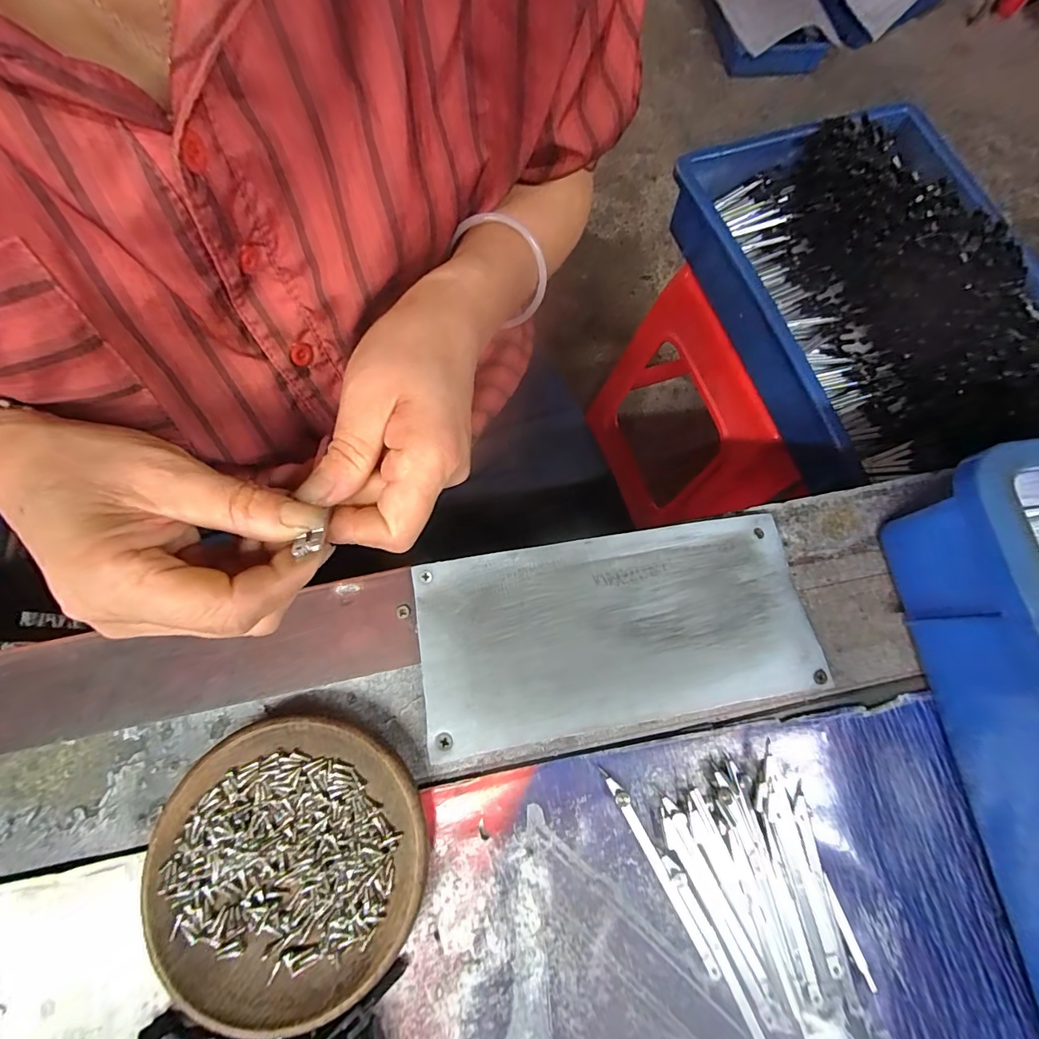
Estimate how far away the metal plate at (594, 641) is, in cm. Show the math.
Edge pixels: (422, 684), (808, 617)
Physical span ≈ 20.1 cm
Span in the image = sqrt((808 - 422)^2 + (684 - 617)^2) = 392 px
Focal length ≈ 450 px
Depth = focal length * physical span / span in the image = 450 * 20.1 / 392 = 23.1 cm
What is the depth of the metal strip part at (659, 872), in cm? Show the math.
Edge pixels: (606, 771), (718, 980)
Physical span ≈ 11.0 cm
Span in the image = sqrt((718 - 606)^2 + (980 - 771)^2) = 237 px
Depth = focal length * physical span / span in the image = 450 * 11.0 / 237 = 20.9 cm
